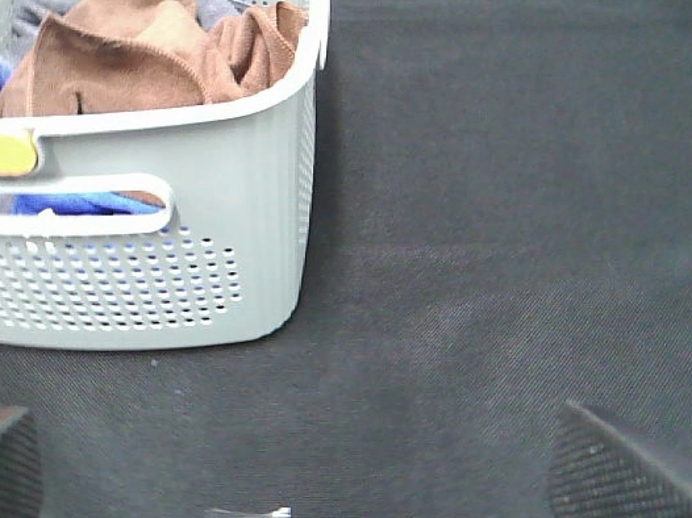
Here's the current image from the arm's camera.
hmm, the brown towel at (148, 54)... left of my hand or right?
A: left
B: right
A: left

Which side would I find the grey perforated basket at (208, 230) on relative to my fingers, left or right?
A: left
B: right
A: left

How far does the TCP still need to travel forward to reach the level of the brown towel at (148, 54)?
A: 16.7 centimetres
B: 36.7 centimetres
B: 36.7 centimetres

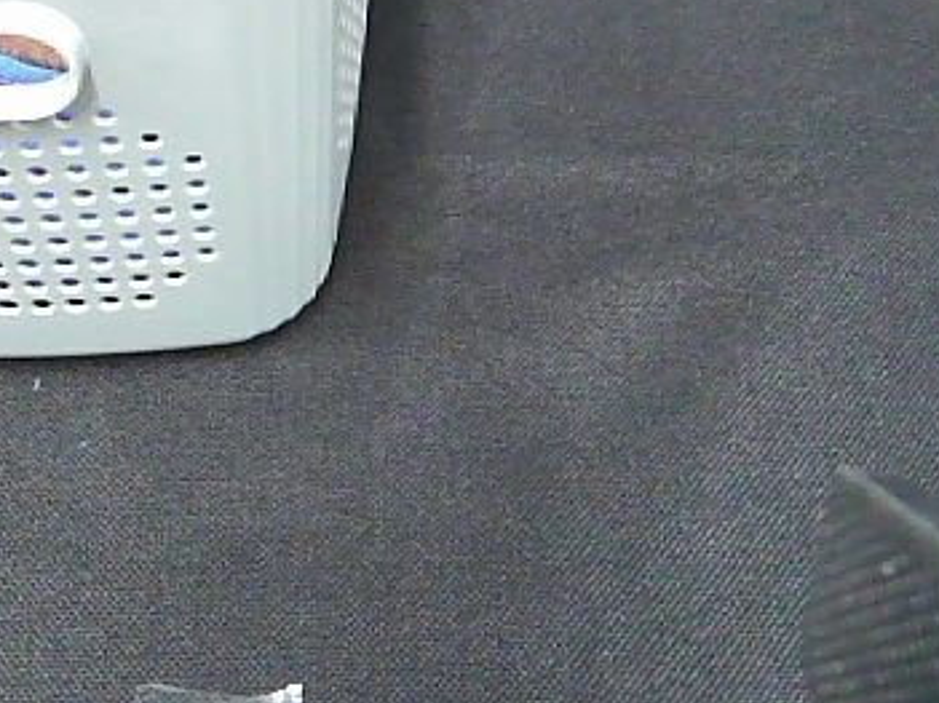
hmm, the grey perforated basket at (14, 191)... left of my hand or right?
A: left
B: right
A: left

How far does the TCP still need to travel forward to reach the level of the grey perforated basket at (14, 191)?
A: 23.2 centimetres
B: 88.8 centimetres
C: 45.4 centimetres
A: 23.2 centimetres

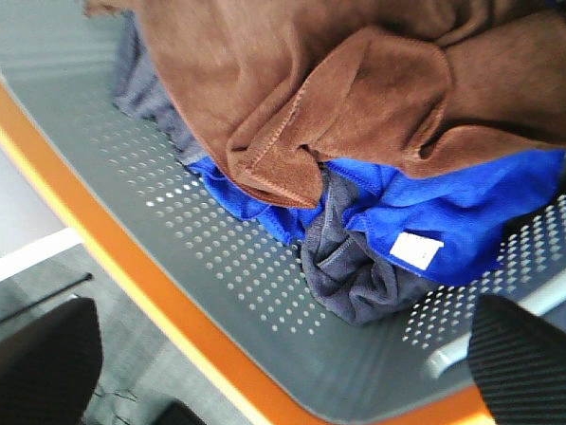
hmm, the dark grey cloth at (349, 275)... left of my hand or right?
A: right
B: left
A: right

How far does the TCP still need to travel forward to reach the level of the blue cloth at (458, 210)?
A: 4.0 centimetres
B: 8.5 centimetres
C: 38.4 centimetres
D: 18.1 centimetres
D: 18.1 centimetres

